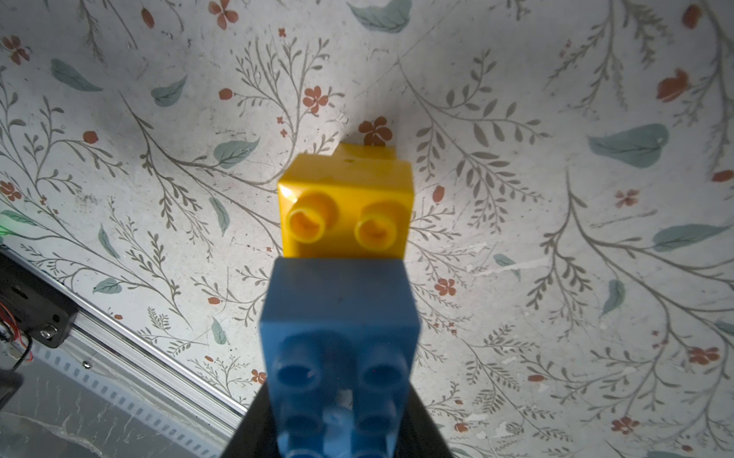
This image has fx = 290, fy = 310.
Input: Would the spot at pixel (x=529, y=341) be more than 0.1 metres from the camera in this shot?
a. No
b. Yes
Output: b
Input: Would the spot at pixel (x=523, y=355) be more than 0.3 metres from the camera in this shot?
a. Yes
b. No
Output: b
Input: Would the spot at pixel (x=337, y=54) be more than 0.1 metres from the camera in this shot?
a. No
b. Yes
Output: b
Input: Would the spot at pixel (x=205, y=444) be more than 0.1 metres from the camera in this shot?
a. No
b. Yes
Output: b
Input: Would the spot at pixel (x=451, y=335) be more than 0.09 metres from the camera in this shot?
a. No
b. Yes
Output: b
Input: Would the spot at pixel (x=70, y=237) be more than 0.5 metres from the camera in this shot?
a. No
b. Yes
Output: a
